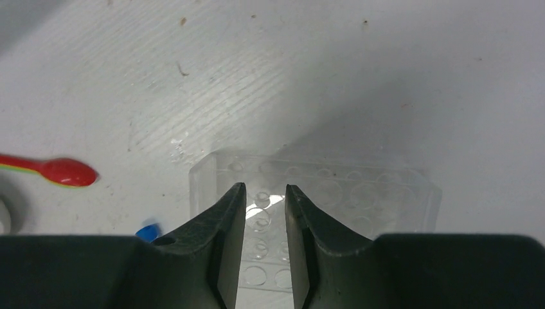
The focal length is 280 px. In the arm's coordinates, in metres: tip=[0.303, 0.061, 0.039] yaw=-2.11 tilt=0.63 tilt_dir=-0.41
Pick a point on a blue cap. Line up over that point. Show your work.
Blue cap: pixel (152, 228)
Where the gripper would land: (270, 168)
Error right in the image ≈ -0.085 m
Error up in the image ≈ -0.047 m
Image right, in the arm's axes = (cos(yaw), sin(yaw)) = (cos(-2.11), sin(-2.11)) = (-0.513, -0.858)
Image up, in the arm's axes = (-sin(yaw), cos(yaw)) = (0.858, -0.513)
Move = error right × image right + error up × image up = -0.085 × (-0.513, -0.858) + (-0.047) × (0.858, -0.513) = (0.003, 0.097) m
Target = tip + move = (0.303, 0.061) + (0.003, 0.097) = (0.306, 0.158) m
Length of the move = √(0.003² + 0.097²) = 0.097 m
Lined up to begin with (within 0.02 m)? 0.097 ≥ 0.02, so no
